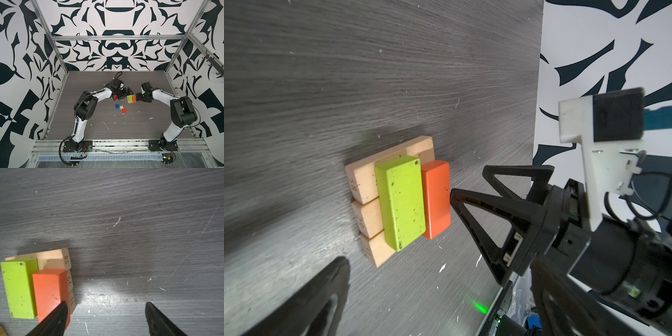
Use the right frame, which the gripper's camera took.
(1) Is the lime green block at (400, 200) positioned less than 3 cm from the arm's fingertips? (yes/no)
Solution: No.
